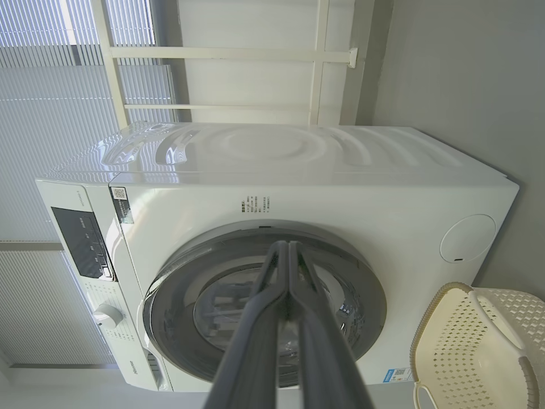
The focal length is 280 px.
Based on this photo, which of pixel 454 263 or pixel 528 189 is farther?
pixel 454 263

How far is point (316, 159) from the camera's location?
19.93 inches

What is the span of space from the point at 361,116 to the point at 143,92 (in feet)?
2.737

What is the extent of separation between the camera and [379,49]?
34.72 inches

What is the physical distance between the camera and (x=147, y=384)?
63.4 cm

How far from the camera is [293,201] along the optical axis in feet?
1.424

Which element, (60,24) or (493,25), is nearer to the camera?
(493,25)

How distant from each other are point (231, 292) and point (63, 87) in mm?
1179

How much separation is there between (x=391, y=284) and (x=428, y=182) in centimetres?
20.9

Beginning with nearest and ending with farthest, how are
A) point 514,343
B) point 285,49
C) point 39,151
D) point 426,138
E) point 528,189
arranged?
1. point 514,343
2. point 528,189
3. point 426,138
4. point 285,49
5. point 39,151

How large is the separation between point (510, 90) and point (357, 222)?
354 mm

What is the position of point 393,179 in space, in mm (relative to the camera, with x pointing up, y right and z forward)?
(39, 194, 436)

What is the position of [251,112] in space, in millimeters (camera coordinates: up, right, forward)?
(369, -82, 1117)

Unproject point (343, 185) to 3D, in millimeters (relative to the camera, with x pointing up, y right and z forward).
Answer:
(29, 109, 424)

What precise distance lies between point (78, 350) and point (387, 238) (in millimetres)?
2289

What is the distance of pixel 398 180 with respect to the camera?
0.436m

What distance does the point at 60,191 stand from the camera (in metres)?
0.427

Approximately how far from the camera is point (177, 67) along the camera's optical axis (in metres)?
1.045

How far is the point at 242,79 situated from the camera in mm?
1059

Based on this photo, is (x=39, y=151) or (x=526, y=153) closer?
(x=526, y=153)

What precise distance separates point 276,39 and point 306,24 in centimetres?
12.1

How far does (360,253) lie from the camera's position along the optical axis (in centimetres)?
46.3

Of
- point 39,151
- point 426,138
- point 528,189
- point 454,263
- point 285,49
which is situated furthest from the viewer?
point 39,151
